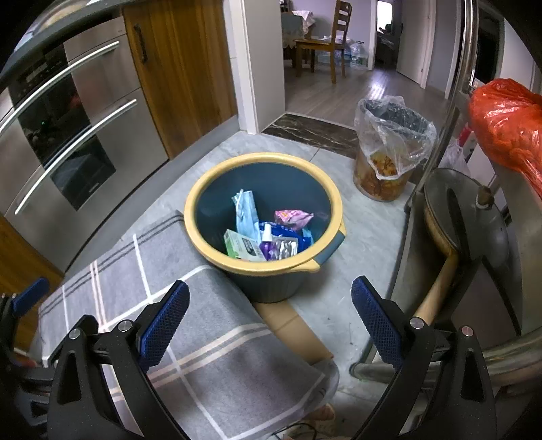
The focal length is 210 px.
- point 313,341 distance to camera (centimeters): 42.1
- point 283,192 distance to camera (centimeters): 45.4
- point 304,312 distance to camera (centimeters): 47.0
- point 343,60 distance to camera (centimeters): 155.9
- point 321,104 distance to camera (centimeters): 118.5
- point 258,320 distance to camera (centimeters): 31.1
